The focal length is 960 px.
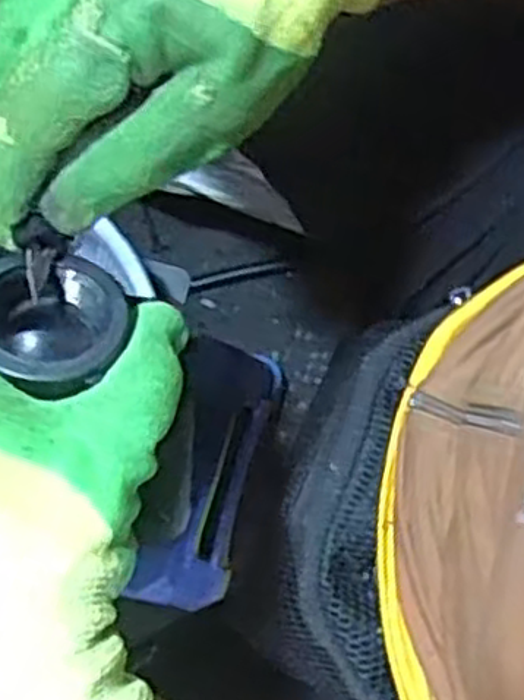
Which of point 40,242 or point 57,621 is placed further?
point 40,242

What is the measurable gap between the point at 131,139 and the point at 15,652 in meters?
0.137

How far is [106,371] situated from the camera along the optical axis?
26.9 centimetres

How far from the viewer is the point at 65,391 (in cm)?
26.4

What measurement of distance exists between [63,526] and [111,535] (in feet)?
0.041

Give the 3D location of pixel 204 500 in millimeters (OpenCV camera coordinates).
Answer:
(-57, 148, 963)

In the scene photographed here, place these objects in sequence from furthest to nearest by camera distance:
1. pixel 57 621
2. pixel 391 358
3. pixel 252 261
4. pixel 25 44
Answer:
pixel 252 261
pixel 391 358
pixel 25 44
pixel 57 621

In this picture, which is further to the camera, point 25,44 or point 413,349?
point 413,349

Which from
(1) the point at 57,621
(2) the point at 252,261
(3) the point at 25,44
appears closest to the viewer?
(1) the point at 57,621

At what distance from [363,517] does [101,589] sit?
18.0 centimetres

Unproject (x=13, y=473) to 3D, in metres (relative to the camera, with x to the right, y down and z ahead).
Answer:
(-0.060, 0.030, 0.238)

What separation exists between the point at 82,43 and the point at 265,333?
958 millimetres

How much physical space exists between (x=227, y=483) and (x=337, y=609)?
2.049ft

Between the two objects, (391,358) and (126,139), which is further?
(391,358)

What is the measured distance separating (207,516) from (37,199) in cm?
71.3

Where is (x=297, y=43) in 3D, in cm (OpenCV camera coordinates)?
(1.0, -8.7, 27.2)

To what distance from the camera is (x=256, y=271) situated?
3.927ft

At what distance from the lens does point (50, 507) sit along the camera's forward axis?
23.9 centimetres

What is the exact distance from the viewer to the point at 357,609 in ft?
1.288

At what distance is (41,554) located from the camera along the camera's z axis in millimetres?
235

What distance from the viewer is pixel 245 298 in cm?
119.9

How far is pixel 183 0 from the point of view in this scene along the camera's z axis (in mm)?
251

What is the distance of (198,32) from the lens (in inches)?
10.03
